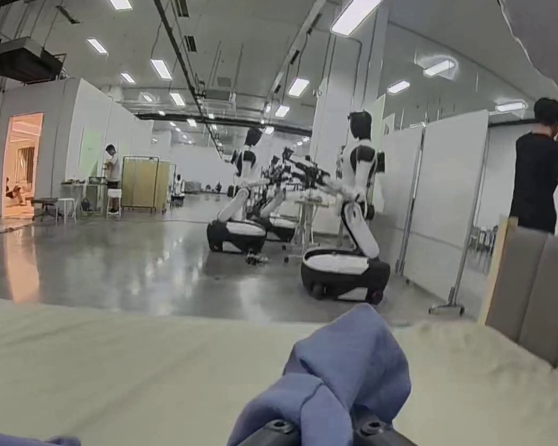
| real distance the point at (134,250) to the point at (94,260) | 60 cm |
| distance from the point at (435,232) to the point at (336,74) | 453 cm |
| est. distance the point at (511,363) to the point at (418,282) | 245 cm |
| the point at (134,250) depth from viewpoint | 350 cm |
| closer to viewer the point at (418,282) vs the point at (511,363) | the point at (511,363) |
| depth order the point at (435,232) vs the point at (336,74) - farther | the point at (336,74) |
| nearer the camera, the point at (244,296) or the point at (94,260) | the point at (244,296) |
